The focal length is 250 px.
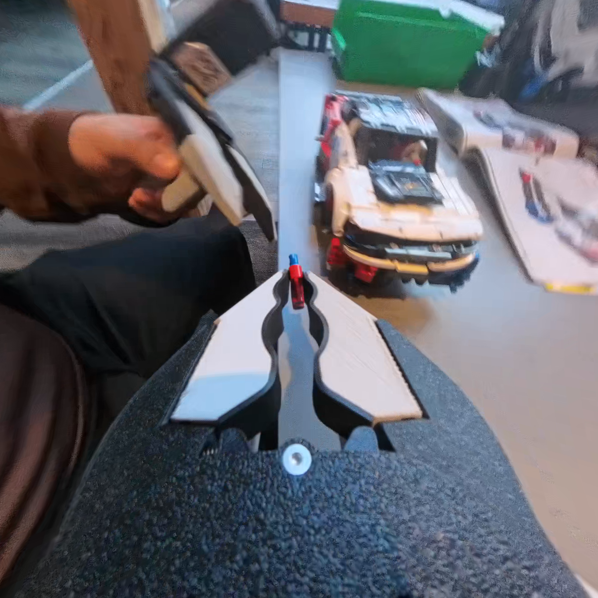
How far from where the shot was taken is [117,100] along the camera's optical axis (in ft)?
2.581

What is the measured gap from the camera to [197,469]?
0.164 feet

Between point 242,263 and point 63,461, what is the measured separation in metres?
0.344

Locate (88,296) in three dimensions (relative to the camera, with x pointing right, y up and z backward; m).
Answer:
(-0.263, 0.004, -0.314)

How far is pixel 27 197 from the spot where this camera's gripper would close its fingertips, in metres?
0.282

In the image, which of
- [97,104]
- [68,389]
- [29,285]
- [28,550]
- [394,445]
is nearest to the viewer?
[394,445]

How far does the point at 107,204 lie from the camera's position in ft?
0.829

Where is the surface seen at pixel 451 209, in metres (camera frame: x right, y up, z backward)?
(0.123, 0.072, -0.201)

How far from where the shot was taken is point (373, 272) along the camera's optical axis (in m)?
0.195

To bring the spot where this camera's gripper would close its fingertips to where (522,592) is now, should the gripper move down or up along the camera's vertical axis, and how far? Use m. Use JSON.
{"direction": "down", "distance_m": 0.057}

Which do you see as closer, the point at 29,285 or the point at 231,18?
the point at 231,18

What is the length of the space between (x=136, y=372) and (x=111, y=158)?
235 millimetres

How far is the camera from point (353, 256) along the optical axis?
0.191 m

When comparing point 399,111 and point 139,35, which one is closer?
point 399,111

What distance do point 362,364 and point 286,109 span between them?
1.709 feet

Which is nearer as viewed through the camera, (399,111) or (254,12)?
(254,12)

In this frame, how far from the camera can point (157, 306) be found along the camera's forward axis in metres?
0.349

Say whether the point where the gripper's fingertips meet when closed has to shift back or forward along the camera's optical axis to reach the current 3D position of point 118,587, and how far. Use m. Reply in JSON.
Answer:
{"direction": "back", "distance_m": 0.116}

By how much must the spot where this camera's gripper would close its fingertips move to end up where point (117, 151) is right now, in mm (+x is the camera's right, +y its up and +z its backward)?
(-147, 106, -51)

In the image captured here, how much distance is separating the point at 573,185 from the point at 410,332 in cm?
38.2

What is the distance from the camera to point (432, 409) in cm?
6.6

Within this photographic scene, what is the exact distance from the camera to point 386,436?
2.37 inches

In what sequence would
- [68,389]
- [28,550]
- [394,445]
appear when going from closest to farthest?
1. [394,445]
2. [28,550]
3. [68,389]

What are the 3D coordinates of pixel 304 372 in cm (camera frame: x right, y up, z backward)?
(0.4, -5.6, -18.9)

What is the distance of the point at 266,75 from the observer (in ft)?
8.374

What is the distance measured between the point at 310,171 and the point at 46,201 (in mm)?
290
